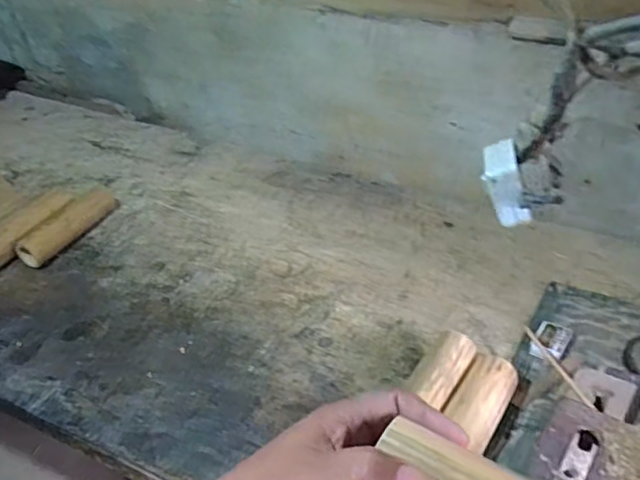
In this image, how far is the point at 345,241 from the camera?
94.3 centimetres

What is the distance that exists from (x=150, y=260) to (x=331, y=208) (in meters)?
0.32

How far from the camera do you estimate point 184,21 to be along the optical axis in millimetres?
1104

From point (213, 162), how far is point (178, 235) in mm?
261

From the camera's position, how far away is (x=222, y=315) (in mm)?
812

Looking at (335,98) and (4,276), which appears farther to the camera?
(335,98)

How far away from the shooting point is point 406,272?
0.88 meters

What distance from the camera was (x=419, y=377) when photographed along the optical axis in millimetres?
657

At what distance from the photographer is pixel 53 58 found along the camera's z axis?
1.39m

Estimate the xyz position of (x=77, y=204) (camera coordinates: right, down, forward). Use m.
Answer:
(-0.415, -0.060, 0.987)

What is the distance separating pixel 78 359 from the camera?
0.76 meters

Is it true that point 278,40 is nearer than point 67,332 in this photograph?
No

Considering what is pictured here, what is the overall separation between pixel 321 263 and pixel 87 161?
58.1 cm

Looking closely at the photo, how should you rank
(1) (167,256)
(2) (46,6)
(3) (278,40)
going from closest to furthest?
(1) (167,256) → (3) (278,40) → (2) (46,6)

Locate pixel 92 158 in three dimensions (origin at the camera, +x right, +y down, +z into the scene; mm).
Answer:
(-461, -164, 1174)

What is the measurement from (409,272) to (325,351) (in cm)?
20.5

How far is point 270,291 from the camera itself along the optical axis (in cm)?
84.1

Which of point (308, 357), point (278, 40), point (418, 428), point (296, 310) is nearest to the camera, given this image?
point (418, 428)

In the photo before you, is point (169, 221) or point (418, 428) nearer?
point (418, 428)

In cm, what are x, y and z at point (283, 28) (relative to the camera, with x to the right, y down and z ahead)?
(-6.5, -37.2, 103.0)

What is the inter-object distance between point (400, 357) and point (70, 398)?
0.41m

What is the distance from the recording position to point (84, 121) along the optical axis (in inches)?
51.17

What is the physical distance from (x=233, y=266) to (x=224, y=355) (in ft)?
0.58
